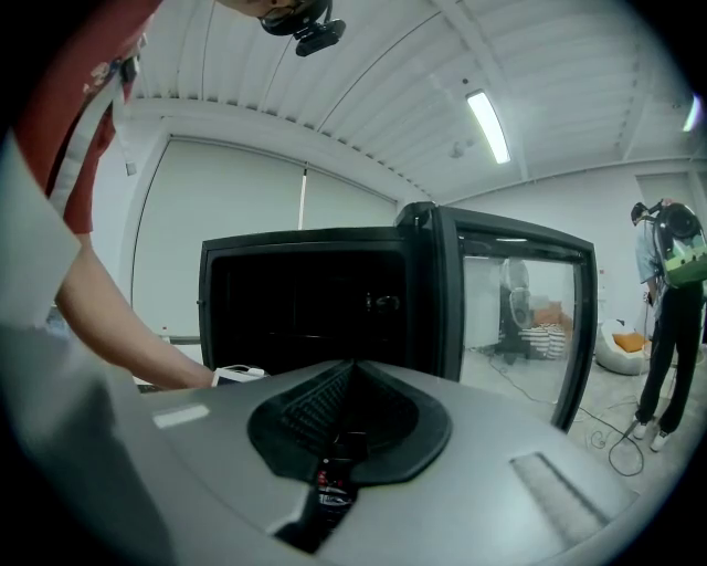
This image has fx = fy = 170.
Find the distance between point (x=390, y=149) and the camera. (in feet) 6.8
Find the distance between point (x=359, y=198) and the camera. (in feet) 8.3
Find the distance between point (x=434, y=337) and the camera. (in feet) 0.5
